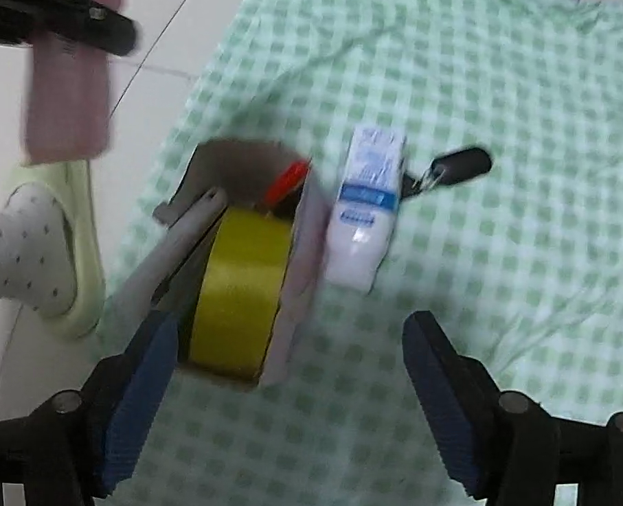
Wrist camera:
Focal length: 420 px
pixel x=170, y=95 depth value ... 0.425m
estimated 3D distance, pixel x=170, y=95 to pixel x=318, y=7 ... 0.200m
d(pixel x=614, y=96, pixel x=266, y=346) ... 0.469m
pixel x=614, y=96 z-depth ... 0.373m
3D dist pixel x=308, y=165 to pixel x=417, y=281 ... 0.154m
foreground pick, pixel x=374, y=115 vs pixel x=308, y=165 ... pixel x=308, y=165
